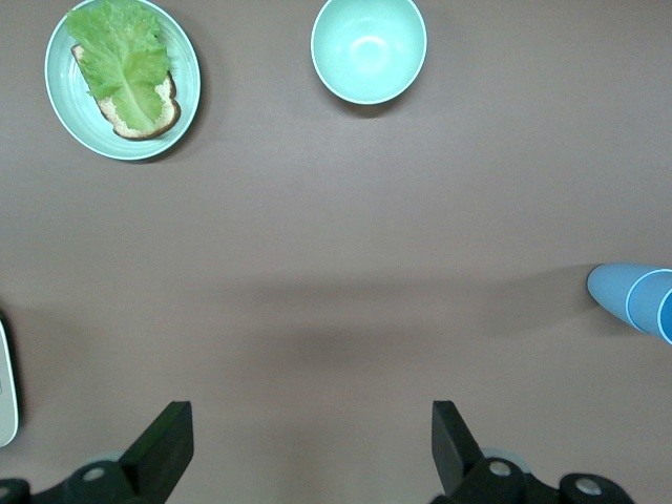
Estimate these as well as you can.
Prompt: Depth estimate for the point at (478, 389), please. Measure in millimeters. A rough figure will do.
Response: 600

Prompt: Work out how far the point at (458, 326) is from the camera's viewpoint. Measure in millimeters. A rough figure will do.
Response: 583

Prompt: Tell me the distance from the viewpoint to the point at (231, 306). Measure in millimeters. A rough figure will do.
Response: 589

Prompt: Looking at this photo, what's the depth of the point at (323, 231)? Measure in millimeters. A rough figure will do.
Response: 565

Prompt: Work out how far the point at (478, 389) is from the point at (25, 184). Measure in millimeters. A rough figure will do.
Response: 713

